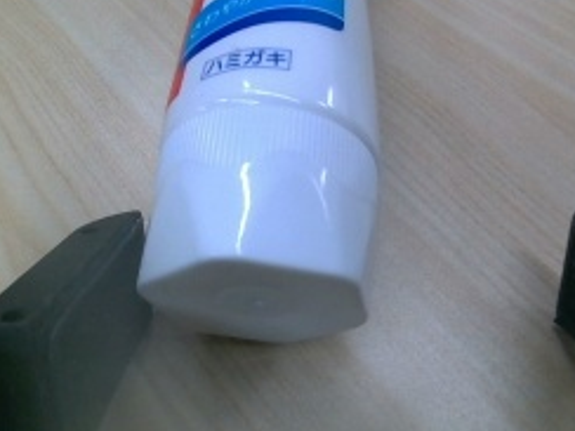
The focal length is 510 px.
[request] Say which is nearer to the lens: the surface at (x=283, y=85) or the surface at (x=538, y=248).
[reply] surface at (x=283, y=85)
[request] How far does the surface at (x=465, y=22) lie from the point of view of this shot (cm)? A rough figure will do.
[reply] 14
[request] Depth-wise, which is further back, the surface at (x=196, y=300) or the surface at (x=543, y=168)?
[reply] surface at (x=543, y=168)
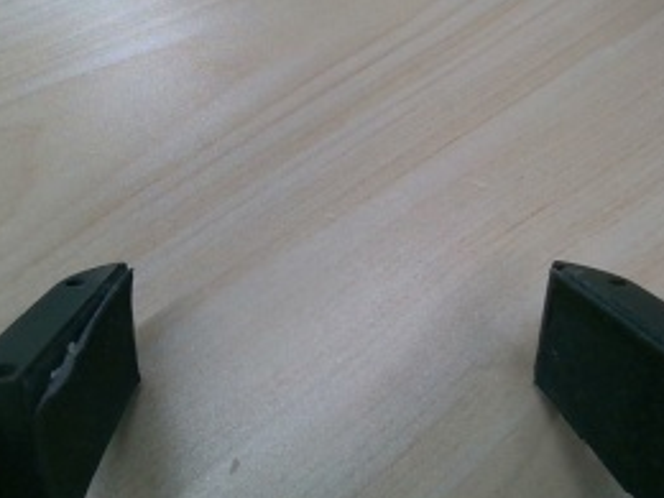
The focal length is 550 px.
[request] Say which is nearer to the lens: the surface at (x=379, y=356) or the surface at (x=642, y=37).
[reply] surface at (x=379, y=356)
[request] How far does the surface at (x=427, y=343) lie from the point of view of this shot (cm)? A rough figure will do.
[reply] 11
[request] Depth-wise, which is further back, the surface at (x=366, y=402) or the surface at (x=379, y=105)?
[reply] surface at (x=379, y=105)
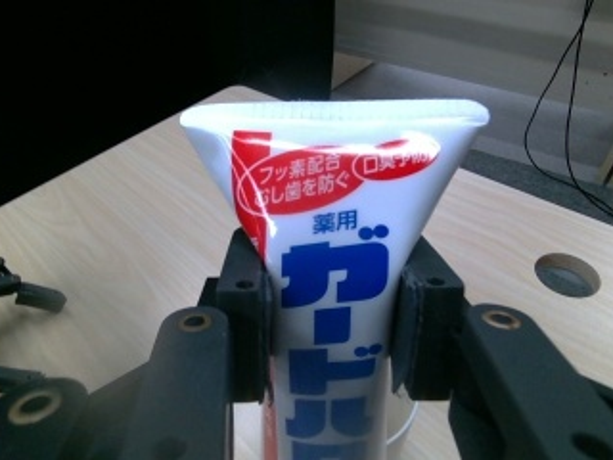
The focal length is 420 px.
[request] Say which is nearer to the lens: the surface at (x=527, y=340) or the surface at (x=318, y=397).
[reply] surface at (x=527, y=340)
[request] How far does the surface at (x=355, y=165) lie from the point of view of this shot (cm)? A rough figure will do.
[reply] 8
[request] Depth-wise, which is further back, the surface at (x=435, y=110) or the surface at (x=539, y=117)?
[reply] surface at (x=539, y=117)
